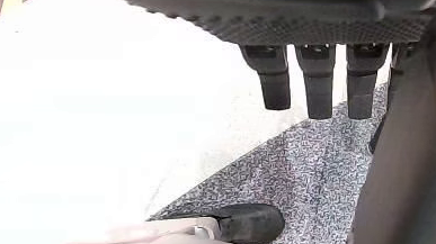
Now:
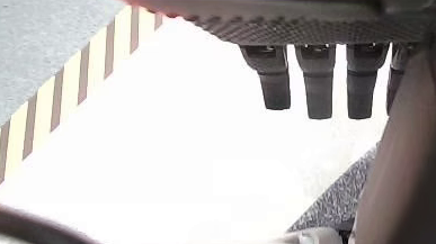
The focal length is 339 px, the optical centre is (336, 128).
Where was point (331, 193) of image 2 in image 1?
[215, 181]
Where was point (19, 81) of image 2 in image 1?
out of view
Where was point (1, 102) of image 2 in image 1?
out of view
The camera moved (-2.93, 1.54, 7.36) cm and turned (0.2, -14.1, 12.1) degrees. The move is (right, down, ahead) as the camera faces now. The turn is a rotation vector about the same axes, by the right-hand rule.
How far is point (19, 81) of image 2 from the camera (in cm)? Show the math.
Same point in image 1: out of view, so can't triangulate
Estimated depth ~ 63.7 cm
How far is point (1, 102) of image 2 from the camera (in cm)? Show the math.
Same point in image 1: out of view, so can't triangulate
Estimated depth ~ 63.0 cm
